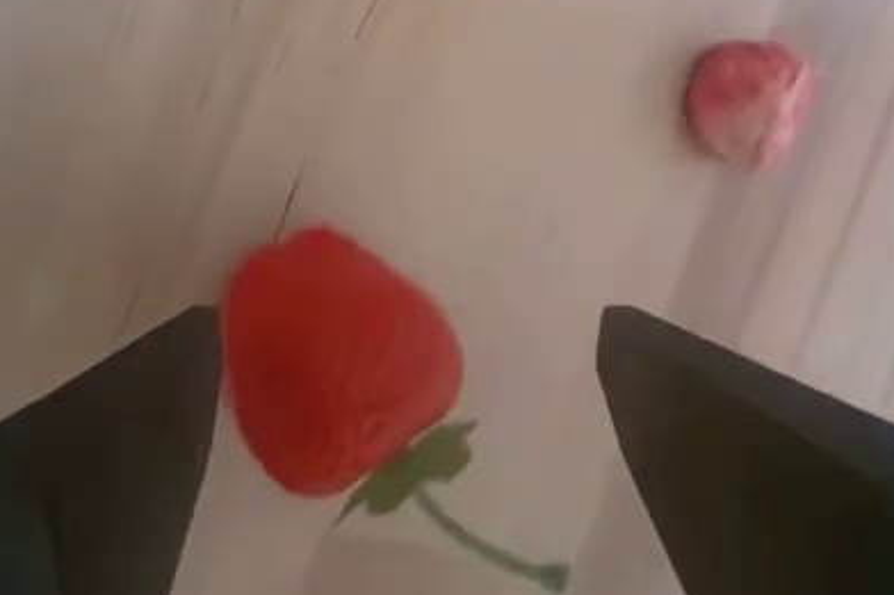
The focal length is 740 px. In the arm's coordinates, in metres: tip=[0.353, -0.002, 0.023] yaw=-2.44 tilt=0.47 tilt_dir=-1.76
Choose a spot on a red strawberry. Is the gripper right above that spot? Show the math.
Red strawberry: at (338, 361)
Where the gripper would land: (411, 324)
Gap right in the image ≈ -0.012 m
Gap up in the image ≈ -0.005 m
Image right, in the arm's axes = (cos(yaw), sin(yaw)) = (cos(-2.44), sin(-2.44)) = (-0.764, -0.645)
Image up, in the arm's axes = (-sin(yaw), cos(yaw)) = (0.645, -0.764)
Move = gap right · image right + gap up · image up = -0.012 · (-0.764, -0.645) + (-0.005) · (0.645, -0.764) = (0.006, 0.012) m
Target = tip + move = (0.353, -0.002) + (0.006, 0.012) = (0.359, 0.010) m
Distance to move = √(0.006² + 0.012²) = 0.013 m
Lined up (within 0.02 m)? 0.013 < 0.02, so yes
